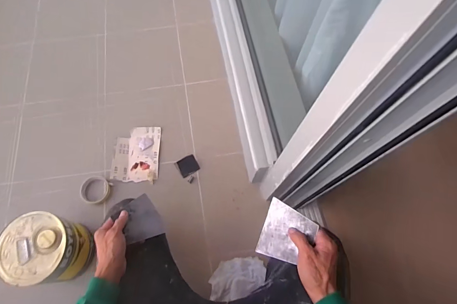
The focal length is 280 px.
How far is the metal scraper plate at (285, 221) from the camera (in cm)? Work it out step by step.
Edges: (287, 204), (269, 257)
Real size: about 10.2 cm
Size in pixels = sqrt((287 - 269)^2 + (257 - 204)^2) = 56 px
Depth = focal length * real size / size in pixels = 280 * 10.2 / 56 = 51.0 cm
